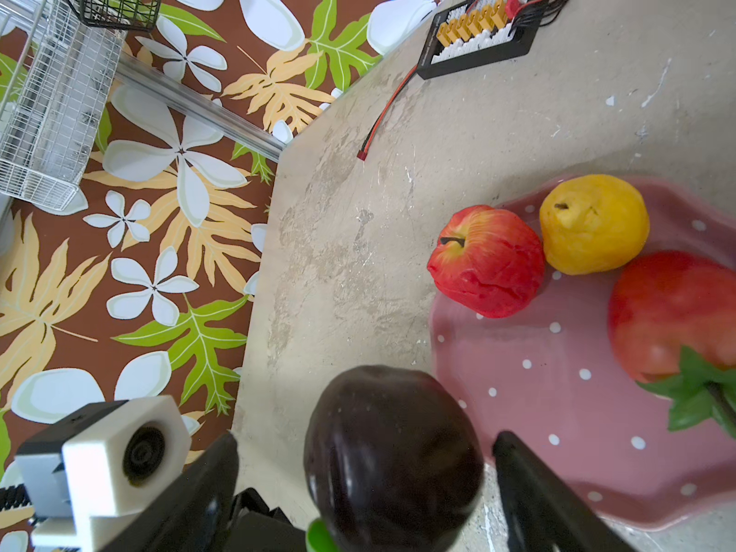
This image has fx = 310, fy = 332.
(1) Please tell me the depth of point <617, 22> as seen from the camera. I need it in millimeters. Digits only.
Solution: 240
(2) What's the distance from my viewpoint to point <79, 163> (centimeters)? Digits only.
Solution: 40.5
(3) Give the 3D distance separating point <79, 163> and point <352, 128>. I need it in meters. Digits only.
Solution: 0.384
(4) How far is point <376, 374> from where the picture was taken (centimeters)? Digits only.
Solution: 10.7
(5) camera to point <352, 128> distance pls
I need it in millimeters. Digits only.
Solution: 508
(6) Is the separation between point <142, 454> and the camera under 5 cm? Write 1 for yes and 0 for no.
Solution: 0
